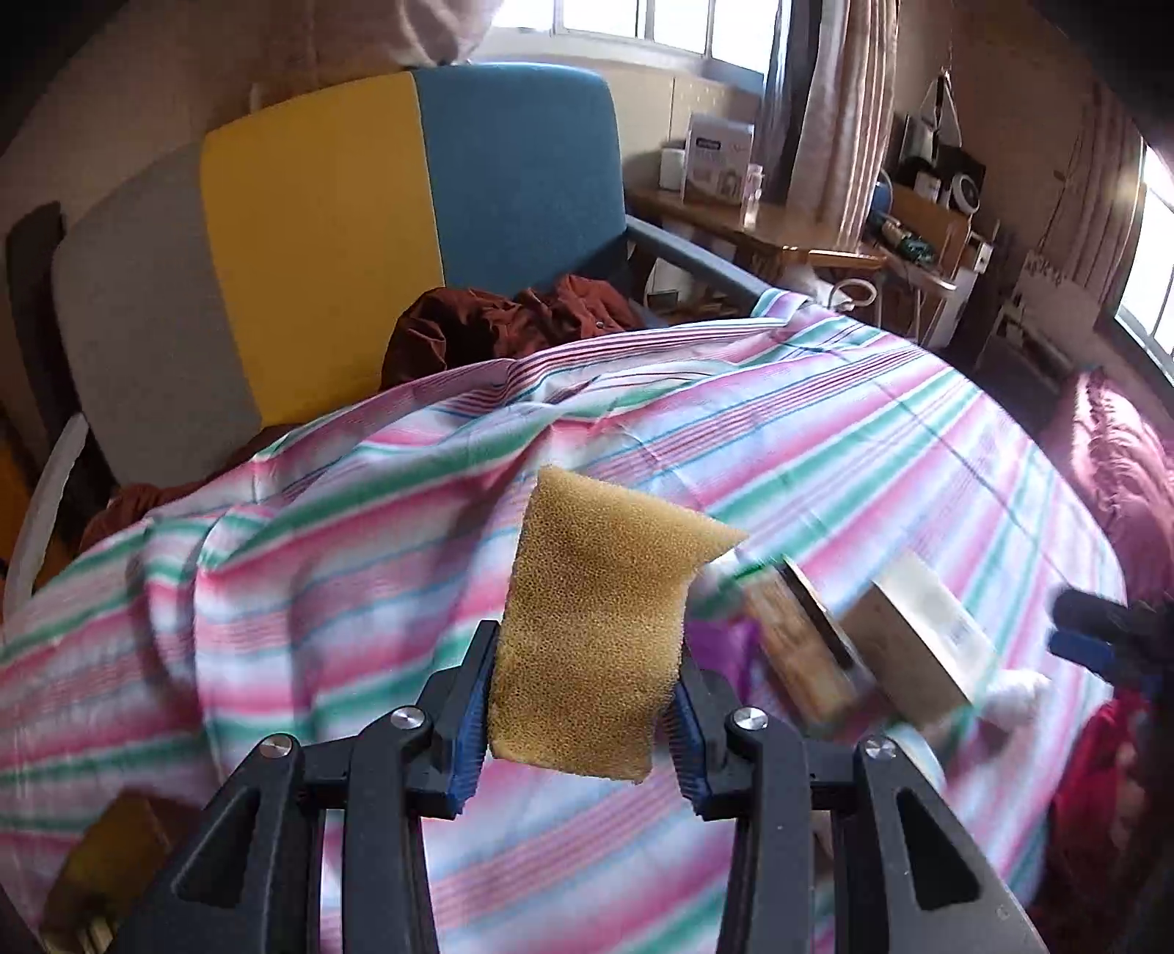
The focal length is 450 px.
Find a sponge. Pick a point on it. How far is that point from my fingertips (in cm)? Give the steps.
Where the fingertips would meet: at (576, 630), depth ≈ 13.1 cm
Sponge: at (605, 564), depth ≈ 10.0 cm
Forward = object depth − fingertip depth = 10.0 − 13.1 = -3.1 cm
Right of the fingertips ≈ 0.7 cm
Down from the fingertips ≈ -2.3 cm
Distance = √(forward² + right² + down²) = √((-3.1)² + 0.7² + (-2.3)²) = 3.9 cm
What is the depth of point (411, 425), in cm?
30.6
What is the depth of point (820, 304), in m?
0.826
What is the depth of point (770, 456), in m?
0.330
